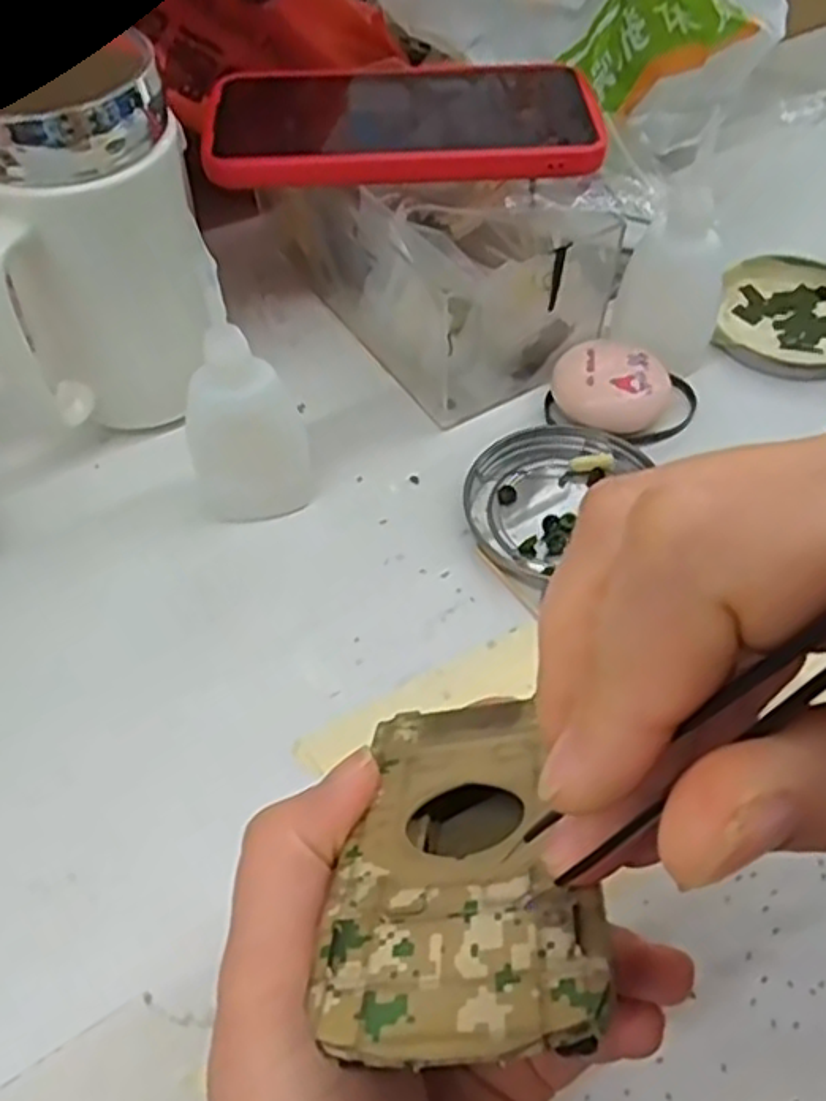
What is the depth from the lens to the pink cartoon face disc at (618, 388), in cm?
37.7
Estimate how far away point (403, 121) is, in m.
0.386
